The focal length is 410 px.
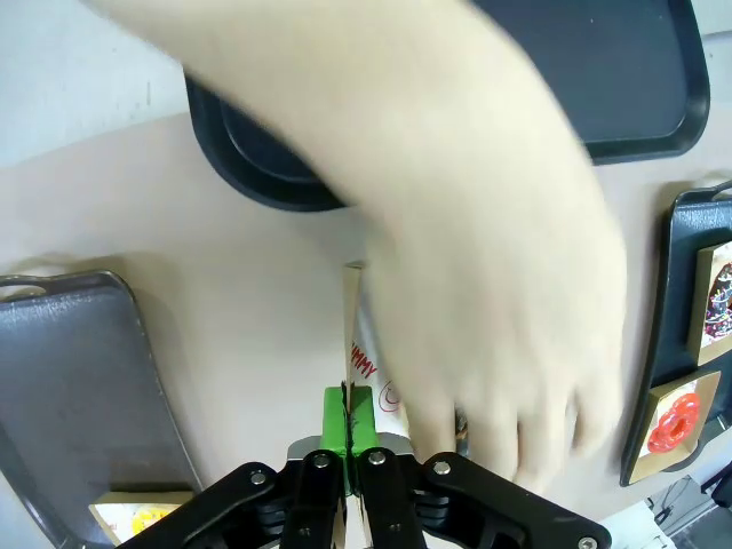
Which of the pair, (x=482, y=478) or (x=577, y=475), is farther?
(x=577, y=475)

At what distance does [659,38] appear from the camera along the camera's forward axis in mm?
278

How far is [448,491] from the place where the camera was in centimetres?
9.2

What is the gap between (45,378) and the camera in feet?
1.018

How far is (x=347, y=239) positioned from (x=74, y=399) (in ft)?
1.001

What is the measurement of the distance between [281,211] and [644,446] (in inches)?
19.10

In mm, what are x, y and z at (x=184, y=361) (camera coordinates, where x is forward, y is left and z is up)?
(326, 154, -70)

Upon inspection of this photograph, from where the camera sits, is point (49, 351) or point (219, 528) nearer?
point (219, 528)

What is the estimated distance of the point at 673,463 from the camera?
1.401ft

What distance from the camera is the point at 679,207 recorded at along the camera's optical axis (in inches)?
12.63

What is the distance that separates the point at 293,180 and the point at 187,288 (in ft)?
0.401

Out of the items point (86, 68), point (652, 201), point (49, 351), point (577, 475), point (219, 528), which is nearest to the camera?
point (219, 528)

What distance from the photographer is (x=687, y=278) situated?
1.154 feet

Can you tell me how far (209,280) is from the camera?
1.017ft

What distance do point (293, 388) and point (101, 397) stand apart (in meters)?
0.188

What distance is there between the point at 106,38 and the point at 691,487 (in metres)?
3.635

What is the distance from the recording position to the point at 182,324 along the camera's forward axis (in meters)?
0.317

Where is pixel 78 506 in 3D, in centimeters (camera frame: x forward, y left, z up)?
(35.7, 34.5, -27.3)

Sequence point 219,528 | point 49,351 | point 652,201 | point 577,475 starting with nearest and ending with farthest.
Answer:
1. point 219,528
2. point 49,351
3. point 652,201
4. point 577,475

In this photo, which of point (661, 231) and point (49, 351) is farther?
point (661, 231)

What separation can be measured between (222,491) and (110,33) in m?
0.338

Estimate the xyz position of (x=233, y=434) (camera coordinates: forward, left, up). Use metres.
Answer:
(0.352, 0.121, -0.143)

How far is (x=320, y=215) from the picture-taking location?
1.007ft
